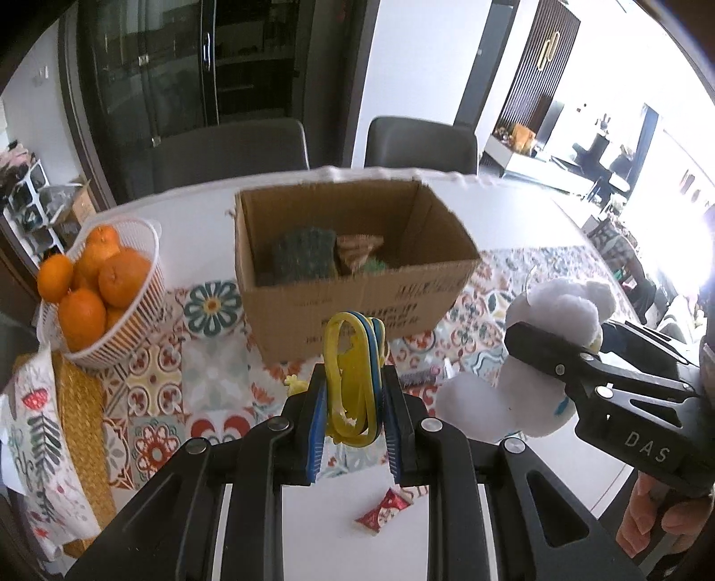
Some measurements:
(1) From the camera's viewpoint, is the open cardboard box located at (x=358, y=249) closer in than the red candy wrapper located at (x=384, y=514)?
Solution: No
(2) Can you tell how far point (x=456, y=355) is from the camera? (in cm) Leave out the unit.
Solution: 37
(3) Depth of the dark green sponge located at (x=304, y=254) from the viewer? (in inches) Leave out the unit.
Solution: 13
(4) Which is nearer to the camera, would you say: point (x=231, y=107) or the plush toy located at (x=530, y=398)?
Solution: plush toy located at (x=530, y=398)
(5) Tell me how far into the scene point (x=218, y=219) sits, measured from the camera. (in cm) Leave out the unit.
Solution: 45
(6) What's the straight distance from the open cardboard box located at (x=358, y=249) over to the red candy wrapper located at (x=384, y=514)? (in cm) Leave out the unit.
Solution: 34
